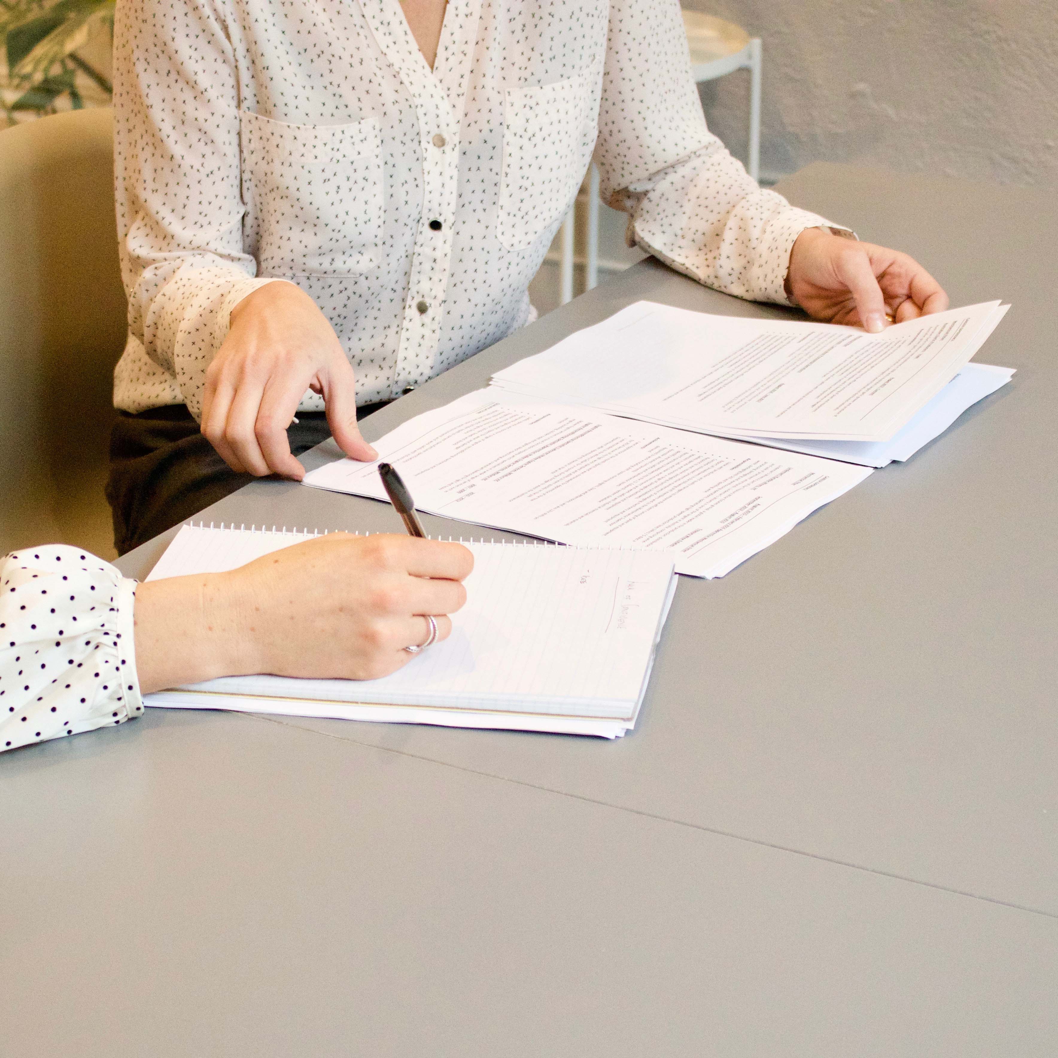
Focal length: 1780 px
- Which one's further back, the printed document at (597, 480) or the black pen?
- The printed document
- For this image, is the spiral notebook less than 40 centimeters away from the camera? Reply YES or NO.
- NO
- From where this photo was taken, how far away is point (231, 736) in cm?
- 72.9 centimeters
